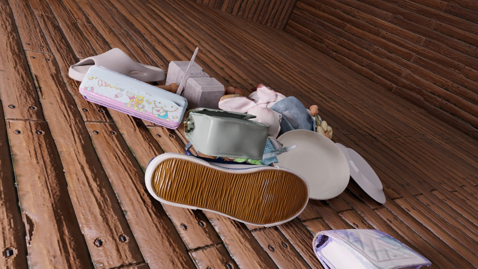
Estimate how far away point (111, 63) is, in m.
0.822
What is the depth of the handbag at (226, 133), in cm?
58.5
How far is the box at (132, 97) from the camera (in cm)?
72.5
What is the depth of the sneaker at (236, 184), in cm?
59.8
